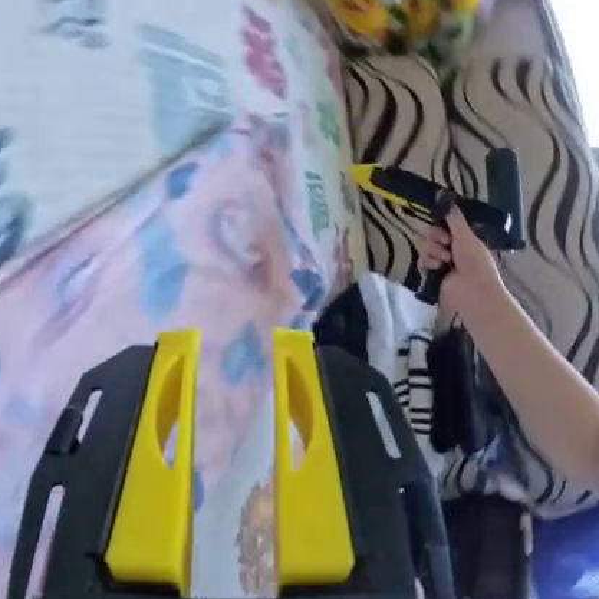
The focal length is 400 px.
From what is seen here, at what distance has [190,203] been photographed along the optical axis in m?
0.277

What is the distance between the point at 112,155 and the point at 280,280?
220 millimetres

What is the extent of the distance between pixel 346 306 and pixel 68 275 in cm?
38.6

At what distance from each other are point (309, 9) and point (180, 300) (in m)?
0.587

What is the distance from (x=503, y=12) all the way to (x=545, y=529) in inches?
43.67

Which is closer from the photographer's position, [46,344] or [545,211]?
[46,344]

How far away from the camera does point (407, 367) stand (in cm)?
52.4

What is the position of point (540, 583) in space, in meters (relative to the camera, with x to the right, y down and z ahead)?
(0.447, 0.480, 0.535)

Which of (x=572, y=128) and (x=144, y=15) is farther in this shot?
(x=572, y=128)

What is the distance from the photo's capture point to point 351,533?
0.065m

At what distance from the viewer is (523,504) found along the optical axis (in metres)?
0.685

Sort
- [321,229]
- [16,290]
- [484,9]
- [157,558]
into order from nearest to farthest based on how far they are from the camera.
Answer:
1. [157,558]
2. [16,290]
3. [321,229]
4. [484,9]

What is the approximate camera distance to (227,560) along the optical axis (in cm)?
29.0

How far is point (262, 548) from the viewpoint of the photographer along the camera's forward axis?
33.9cm

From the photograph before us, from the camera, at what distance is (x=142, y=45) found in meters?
0.235

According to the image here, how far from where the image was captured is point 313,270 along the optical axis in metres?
0.486

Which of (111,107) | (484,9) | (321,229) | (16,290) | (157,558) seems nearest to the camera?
(157,558)

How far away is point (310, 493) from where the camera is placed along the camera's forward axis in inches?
2.84

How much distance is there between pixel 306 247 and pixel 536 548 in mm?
714

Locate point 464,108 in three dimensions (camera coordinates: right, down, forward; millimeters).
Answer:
(317, -354, 684)

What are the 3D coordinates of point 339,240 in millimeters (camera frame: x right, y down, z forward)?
(59, -85, 585)

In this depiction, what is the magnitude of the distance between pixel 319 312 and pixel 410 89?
47.5 centimetres

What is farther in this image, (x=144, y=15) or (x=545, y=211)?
(x=545, y=211)
